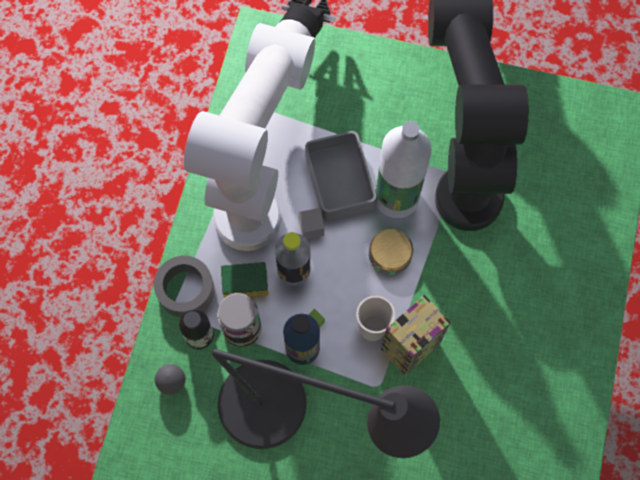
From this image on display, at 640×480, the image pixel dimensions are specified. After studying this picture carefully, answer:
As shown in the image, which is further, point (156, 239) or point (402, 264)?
point (156, 239)

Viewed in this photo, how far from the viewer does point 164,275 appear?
186.3 centimetres

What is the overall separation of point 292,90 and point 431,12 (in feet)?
1.130

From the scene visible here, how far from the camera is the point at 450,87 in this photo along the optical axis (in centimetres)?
205.1

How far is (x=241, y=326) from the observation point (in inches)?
68.98

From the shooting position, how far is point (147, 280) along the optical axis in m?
2.749

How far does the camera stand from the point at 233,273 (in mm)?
1872

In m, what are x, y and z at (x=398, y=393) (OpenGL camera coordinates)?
(0.112, -0.219, -1.411)

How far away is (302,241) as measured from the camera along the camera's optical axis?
5.869ft

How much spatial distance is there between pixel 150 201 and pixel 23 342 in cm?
52.3

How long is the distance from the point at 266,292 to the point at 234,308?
0.129 m

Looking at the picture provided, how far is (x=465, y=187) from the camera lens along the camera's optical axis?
70.02 inches

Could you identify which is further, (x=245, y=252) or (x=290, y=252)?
(x=245, y=252)

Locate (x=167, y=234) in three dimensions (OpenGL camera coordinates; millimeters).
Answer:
(-431, 16, -2794)

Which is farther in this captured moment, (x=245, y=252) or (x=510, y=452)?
(x=245, y=252)

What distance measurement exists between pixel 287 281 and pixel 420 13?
1431 millimetres

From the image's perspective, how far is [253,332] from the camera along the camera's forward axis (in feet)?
5.909
